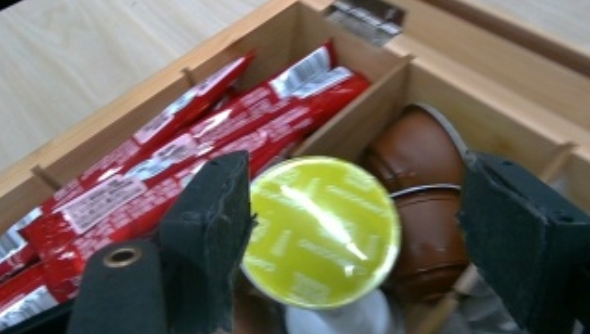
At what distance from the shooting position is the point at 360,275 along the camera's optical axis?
12.2 centimetres

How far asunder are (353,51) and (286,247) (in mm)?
106

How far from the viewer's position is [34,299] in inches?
5.22

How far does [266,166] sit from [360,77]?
7.0 cm

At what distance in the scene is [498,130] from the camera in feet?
0.50

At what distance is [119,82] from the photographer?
0.29 meters

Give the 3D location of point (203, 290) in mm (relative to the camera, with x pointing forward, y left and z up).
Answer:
(71, 16, -21)

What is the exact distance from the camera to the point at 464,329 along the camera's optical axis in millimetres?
119

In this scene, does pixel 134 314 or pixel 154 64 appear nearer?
pixel 134 314

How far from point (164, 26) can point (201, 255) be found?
295 millimetres

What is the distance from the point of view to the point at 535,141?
0.14 m

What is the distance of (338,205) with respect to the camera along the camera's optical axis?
0.441ft

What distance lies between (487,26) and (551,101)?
3.8 cm

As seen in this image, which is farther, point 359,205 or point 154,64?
point 154,64

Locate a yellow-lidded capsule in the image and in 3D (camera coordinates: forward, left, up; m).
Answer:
[323,232], at (0.129, -0.009, -0.021)

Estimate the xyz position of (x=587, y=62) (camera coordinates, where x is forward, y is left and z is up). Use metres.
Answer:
(0.132, -0.102, 0.036)

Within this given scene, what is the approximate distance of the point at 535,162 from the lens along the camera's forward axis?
14.6 cm

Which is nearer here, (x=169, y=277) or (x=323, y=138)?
(x=169, y=277)
